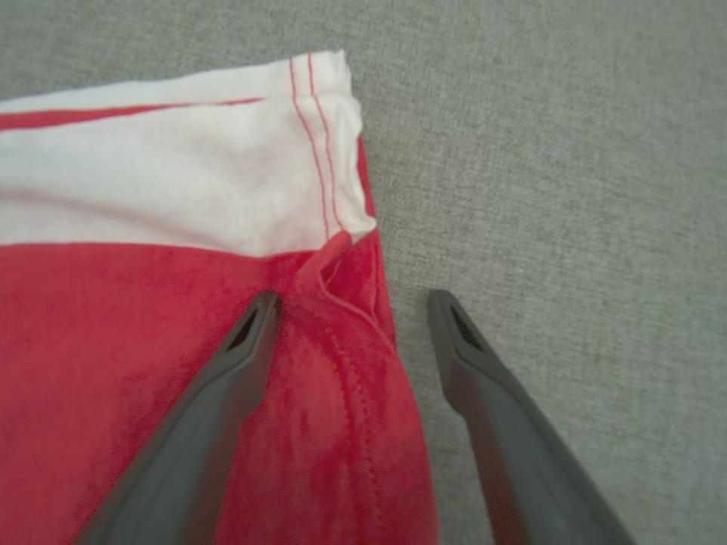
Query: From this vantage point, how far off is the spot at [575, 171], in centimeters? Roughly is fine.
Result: The spot at [575, 171] has a depth from the camera of 12 cm.
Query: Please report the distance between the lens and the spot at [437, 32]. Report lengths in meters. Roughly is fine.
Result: The spot at [437, 32] has a depth from the camera of 0.12 m.
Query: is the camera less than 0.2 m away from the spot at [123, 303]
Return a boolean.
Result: true
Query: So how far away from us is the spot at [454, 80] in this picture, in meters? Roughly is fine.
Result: Seen from the camera, the spot at [454, 80] lies at a depth of 0.12 m.
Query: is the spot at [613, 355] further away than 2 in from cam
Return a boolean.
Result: true
